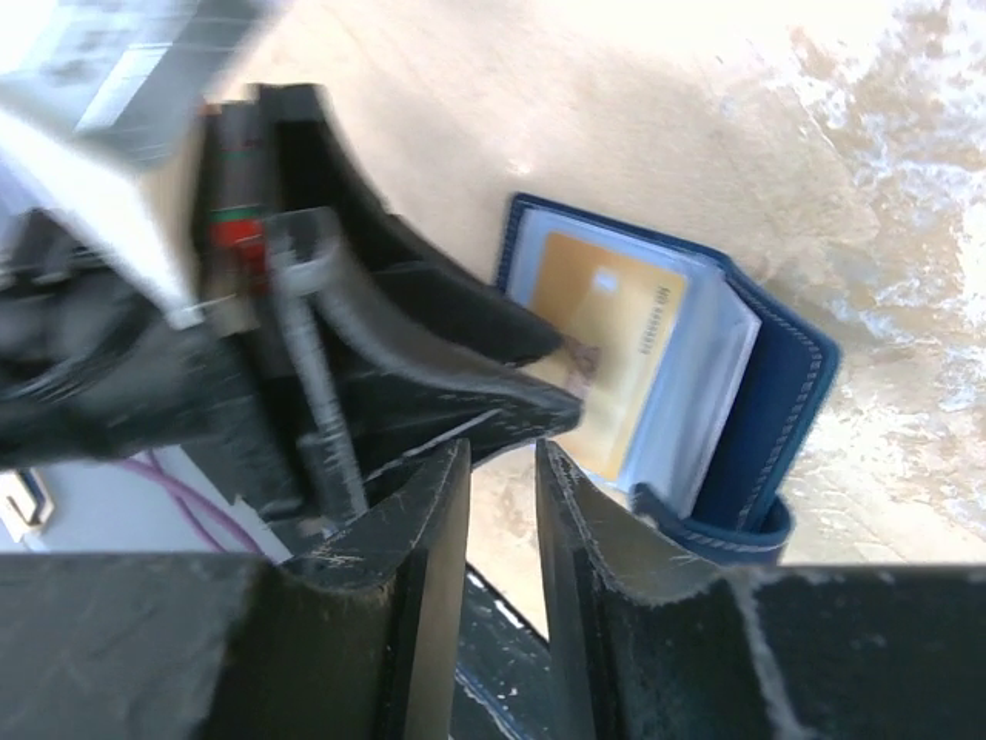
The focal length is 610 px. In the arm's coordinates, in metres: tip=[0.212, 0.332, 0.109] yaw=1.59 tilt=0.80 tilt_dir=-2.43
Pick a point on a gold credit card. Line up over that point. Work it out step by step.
Gold credit card: at (613, 304)
Where the gripper would land: (641, 366)
Gap right in the image ≈ -0.012 m
Gap up in the image ≈ 0.022 m
Image right, in the arm's axes = (cos(yaw), sin(yaw)) = (cos(1.59), sin(1.59)) = (-0.019, 1.000)
Image up, in the arm's axes = (-sin(yaw), cos(yaw)) = (-1.000, -0.019)
Move = gap right × image right + gap up × image up = -0.012 × (-0.019, 1.000) + 0.022 × (-1.000, -0.019) = (-0.022, -0.012) m
Target = tip + move = (0.212, 0.332) + (-0.022, -0.012) = (0.190, 0.320) m
Length of the move = √((-0.022)² + (-0.012)²) = 0.025 m
Already lined up (within 0.02 m)? 0.025 ≥ 0.02, so no
